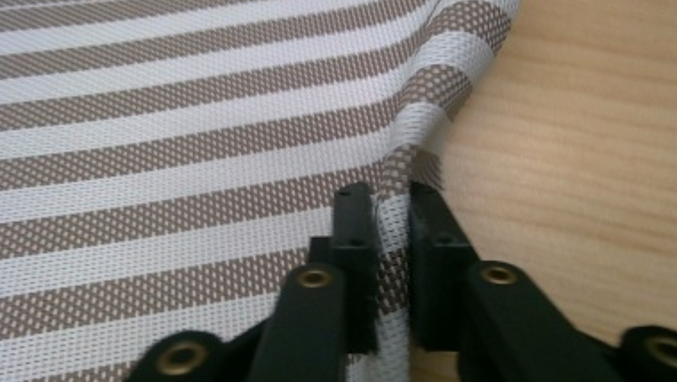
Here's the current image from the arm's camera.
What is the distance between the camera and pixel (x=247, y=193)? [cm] 11 centimetres
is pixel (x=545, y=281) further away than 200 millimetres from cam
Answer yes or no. no
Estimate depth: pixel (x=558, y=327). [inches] 2 inches
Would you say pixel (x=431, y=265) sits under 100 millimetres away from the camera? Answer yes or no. yes
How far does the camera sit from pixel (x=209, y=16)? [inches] 6 inches
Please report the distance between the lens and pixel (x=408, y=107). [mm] 96 millimetres
